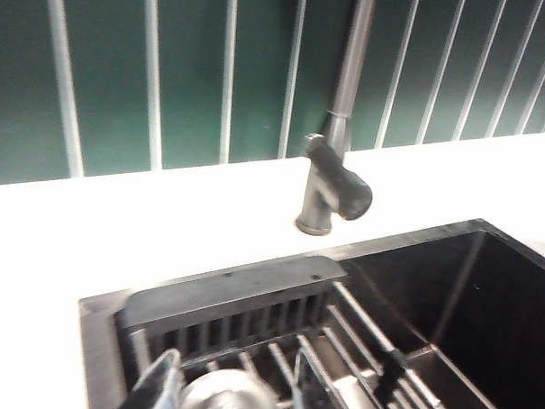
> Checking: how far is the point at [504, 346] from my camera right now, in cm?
51.3 centimeters or so.
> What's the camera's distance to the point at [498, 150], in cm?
About 68.0 centimeters from the camera.
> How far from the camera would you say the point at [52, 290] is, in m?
Maybe 0.357 meters.
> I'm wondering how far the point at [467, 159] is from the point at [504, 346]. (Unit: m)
Best guess: 0.288 meters.
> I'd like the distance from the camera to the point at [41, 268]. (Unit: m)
The point at [41, 268] sits about 0.379 meters away.
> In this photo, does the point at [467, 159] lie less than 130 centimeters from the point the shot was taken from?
yes
